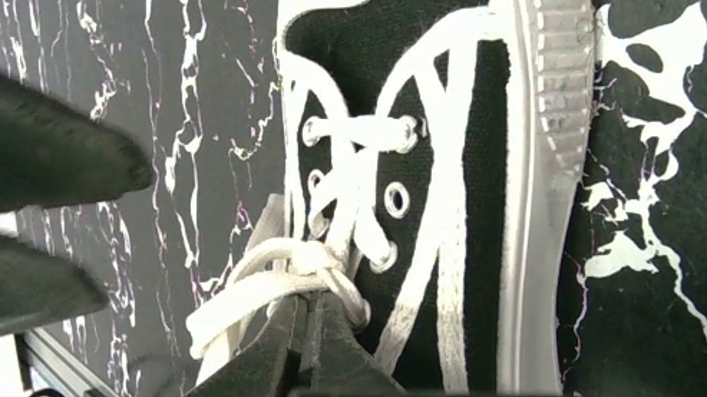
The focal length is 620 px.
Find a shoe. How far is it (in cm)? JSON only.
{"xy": [435, 20], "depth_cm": 13.7}
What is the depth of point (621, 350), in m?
0.165
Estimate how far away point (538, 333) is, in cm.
15.6
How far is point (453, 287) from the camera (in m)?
0.136
